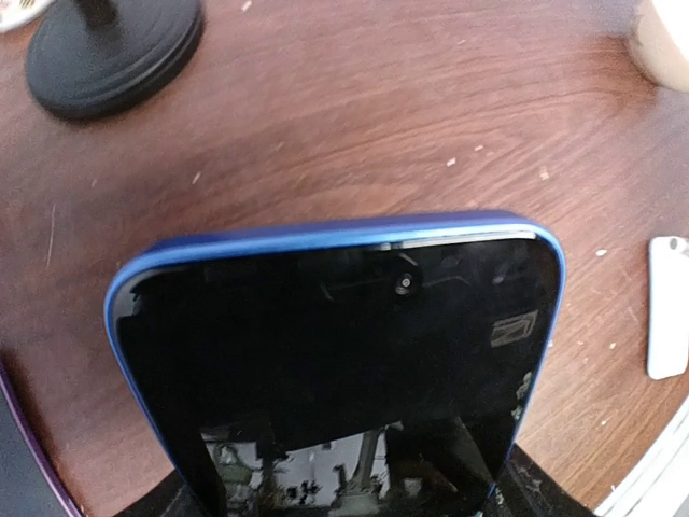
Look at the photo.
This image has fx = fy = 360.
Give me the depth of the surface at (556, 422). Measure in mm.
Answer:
Its depth is about 187 millimetres.
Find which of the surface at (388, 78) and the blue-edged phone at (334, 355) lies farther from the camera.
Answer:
Farther: the surface at (388, 78)
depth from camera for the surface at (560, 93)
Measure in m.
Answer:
About 0.211 metres from the camera.
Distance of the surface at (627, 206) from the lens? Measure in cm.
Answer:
It's about 21.7 centimetres away.
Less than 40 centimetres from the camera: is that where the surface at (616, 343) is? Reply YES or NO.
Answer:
YES.
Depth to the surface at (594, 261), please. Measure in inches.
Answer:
Around 8.0 inches.
